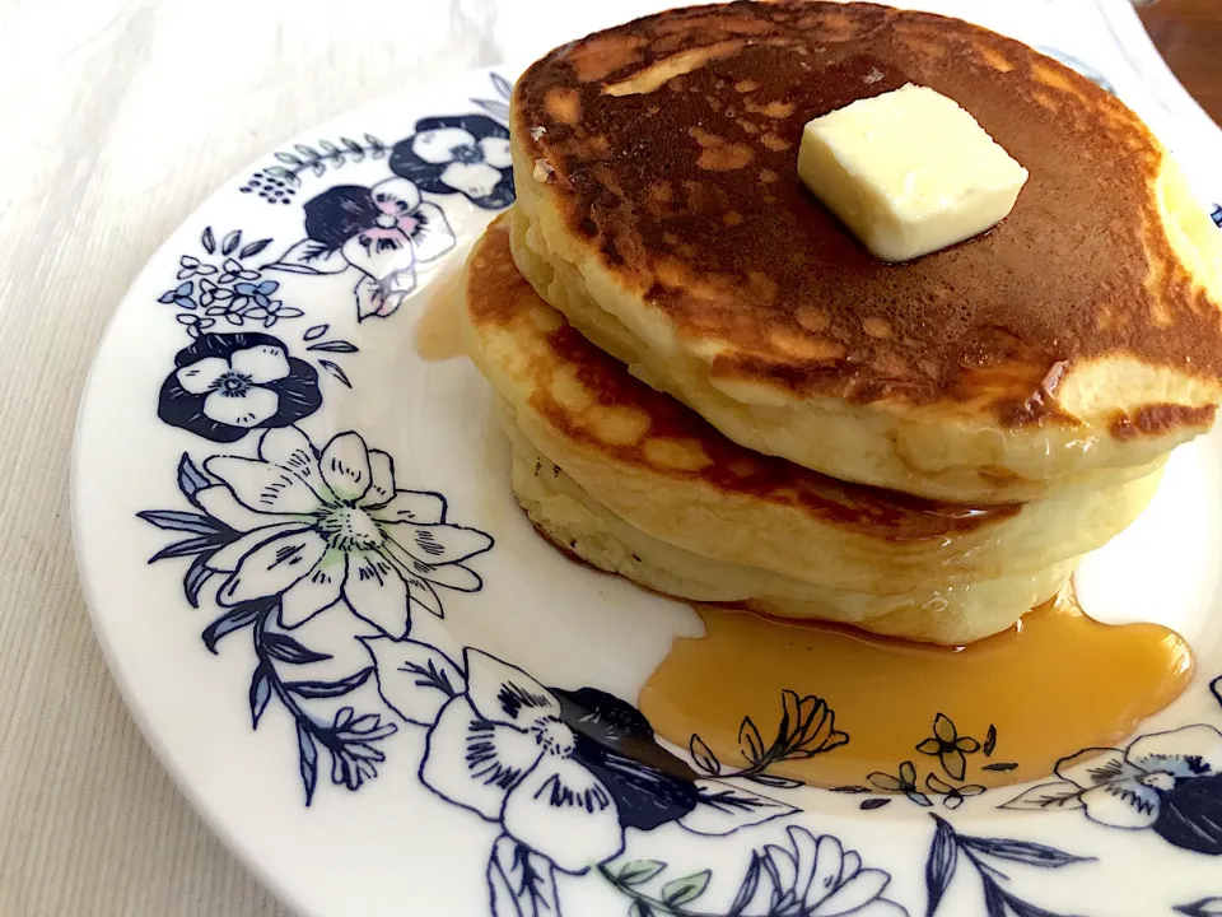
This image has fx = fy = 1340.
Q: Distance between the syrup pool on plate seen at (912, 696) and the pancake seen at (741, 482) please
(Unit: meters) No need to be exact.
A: 0.04m.
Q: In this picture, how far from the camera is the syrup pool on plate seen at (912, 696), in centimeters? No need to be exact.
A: 21cm.
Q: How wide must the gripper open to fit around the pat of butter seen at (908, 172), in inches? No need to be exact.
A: 1in.
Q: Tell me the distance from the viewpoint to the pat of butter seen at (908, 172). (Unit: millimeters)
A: 196mm.
